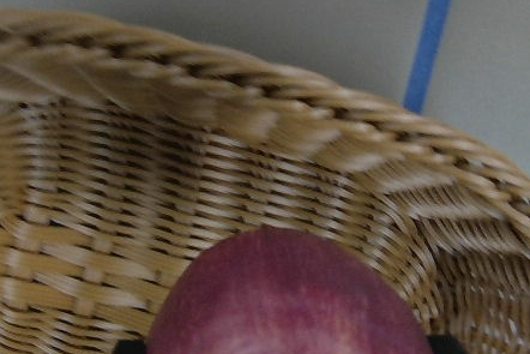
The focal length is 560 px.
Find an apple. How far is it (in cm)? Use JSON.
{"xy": [283, 345], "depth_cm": 12.7}
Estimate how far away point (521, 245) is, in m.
0.223
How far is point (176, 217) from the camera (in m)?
0.259
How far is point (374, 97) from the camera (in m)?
0.194
